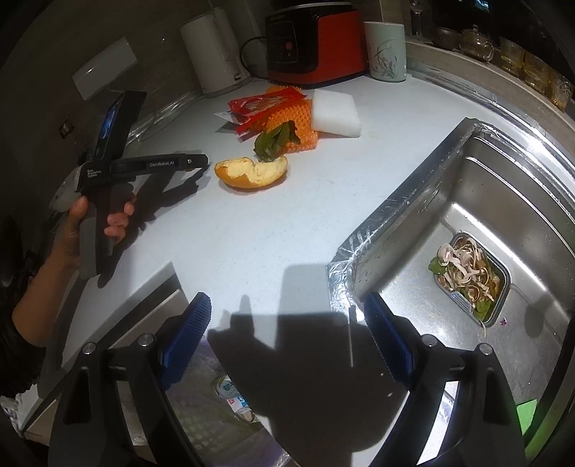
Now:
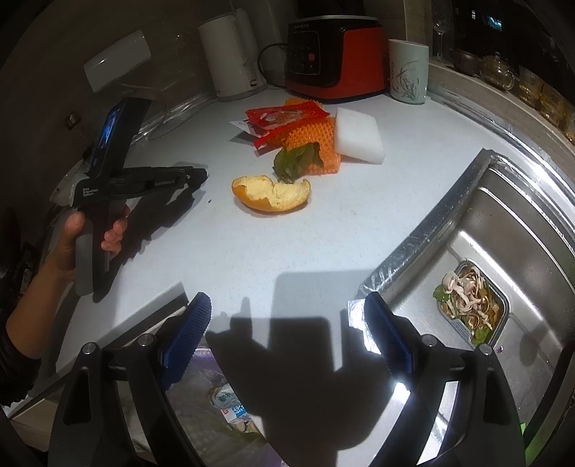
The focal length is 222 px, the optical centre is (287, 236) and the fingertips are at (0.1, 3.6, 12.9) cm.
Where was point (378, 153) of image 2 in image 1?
[354, 126]
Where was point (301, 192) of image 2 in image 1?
[279, 168]
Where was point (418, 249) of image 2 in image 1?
[397, 211]
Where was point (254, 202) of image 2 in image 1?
[234, 180]
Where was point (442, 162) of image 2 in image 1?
[421, 131]
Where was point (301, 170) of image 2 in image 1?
[279, 148]
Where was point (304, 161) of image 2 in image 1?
[282, 139]
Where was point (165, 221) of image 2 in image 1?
[161, 206]
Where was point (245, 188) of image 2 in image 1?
[226, 169]
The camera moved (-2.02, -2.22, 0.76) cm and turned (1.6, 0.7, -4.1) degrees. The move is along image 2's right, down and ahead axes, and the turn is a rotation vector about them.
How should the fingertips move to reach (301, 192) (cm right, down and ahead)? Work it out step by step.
Match in image 1: (279, 168)
Lens distortion: small
With the camera's turn undone = (279, 168) rotated by (-1.6, -0.7, 4.1) degrees = (281, 174)
Shift in x = 281 − 301 = -20 px
Pixels from centre = 281 − 287 = -6 px
Depth = (focal length × move right − pixels from centre × move ahead) / shift = (222 × (-2.02) − (-6) × 0.76) / (-20) = (-448.44 − (-4.56)) / (-20) = -443.88 / (-20) = 22.2 cm
Right of the camera = (x − centre x) × depth / focal length = (301 − 287) × 22.2 / 222 = 1.4 cm
Down from the camera = (y − centre y) × depth / focal length = (192 − 236) × 22.2 / 222 = -4.4 cm
From the fingertips = (right, down, depth) − fingertips = (1.4, -4.4, 22.2) − (0.1, 3.6, 12.9) = (1.3, -8.0, 9.3) cm
Would closing now pinch that exact spot? no
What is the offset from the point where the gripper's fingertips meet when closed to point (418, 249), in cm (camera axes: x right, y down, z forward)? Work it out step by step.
Match in image 1: (397, 211)
Lens distortion: too large to triangulate
Estimated depth ≈ 17.5 cm
Right of the camera ≈ 11.8 cm
Down from the camera ≈ 1.2 cm
From the fingertips = (right, down, depth) − fingertips = (11.8, 1.2, 17.5) − (0.1, 3.6, 12.9) = (11.7, -2.4, 4.6) cm
Would closing now pinch that exact spot? no
